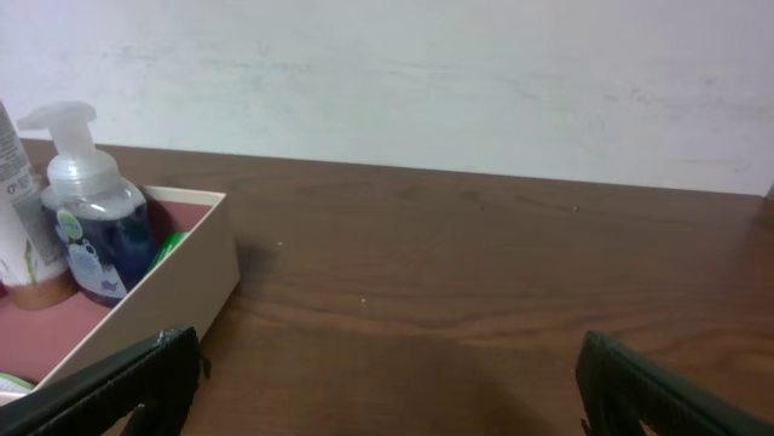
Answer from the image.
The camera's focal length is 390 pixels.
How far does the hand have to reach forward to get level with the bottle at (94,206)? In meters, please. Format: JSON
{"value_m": 0.179}
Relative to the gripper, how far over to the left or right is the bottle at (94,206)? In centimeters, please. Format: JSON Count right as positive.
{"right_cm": -20.5}
